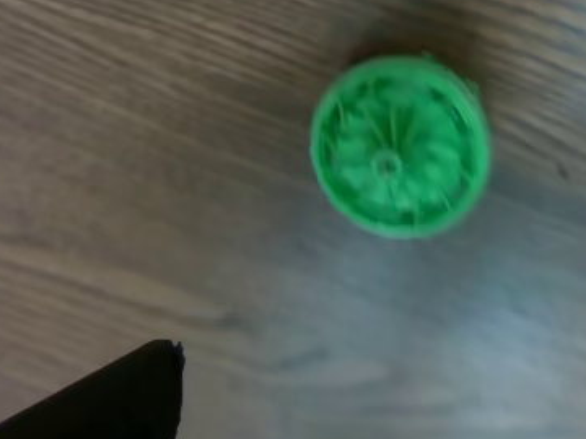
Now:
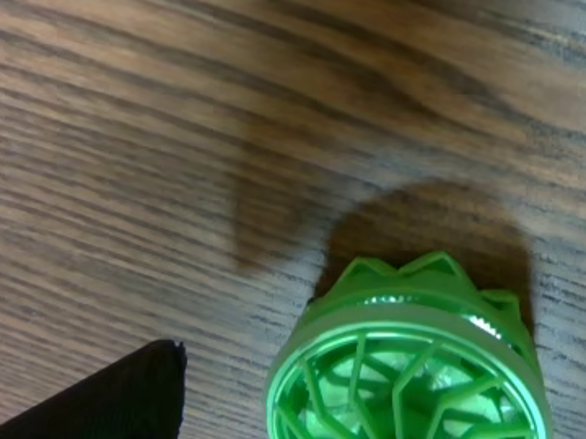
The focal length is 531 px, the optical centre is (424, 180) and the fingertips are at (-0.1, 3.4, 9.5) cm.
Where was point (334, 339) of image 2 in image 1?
[355, 80]
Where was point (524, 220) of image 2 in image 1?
[481, 28]
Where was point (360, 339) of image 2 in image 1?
[370, 79]
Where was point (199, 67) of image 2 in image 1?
out of view
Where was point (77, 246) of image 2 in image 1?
[186, 56]
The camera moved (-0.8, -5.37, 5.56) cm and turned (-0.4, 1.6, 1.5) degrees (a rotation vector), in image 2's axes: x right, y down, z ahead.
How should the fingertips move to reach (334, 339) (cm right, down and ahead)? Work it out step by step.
Same point in image 1: (355, 80)
Lens distortion: small
Corrected for the turn = (355, 80) rotated by (0.4, -1.6, -1.5) degrees = (337, 78)
Parallax in y = 78 - 339 = -261 px
Pixels from centre = 78 - 180 = -102 px
Depth = (focal length * move down - pixels from centre * move ahead) / parallax = (531 * (-5.37) - (-102) * 5.56) / (-261) = (-2851.47 - (-567.12)) / (-261) = -2284.35 / (-261) = 8.8 cm
Right of the camera = (x - centre x) * depth / focal length = (334 - 424) * 8.8 / 531 = -1.5 cm
Down from the camera = (y - centre y) * depth / focal length = (339 - 180) * 8.8 / 531 = 2.6 cm
From the fingertips = (right, down, depth) - fingertips = (-1.5, 2.6, 8.8) - (-0.1, 3.4, 9.5) = (-1.4, -0.8, -0.7) cm
Between the fingers? maybe
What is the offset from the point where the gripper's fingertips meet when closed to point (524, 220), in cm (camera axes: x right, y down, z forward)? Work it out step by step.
Same point in image 1: (481, 28)
Lens distortion: small
Corrected for the turn = (481, 28) rotated by (0.4, -1.6, -1.5) degrees = (462, 23)
Parallax in y = 23 - 220 = -197 px
Pixels from centre = 23 - 180 = -157 px
Depth = (focal length * move down - pixels from centre * move ahead) / parallax = (531 * (-5.37) - (-157) * 5.56) / (-197) = (-2851.47 - (-872.92)) / (-197) = -1978.55 / (-197) = 10.0 cm
Right of the camera = (x - centre x) * depth / focal length = (524 - 424) * 10.0 / 531 = 1.9 cm
Down from the camera = (y - centre y) * depth / focal length = (220 - 180) * 10.0 / 531 = 0.8 cm
From the fingertips = (right, down, depth) - fingertips = (1.9, 0.8, 10.0) - (-0.1, 3.4, 9.5) = (2.0, -2.6, 0.5) cm
Between the fingers? no
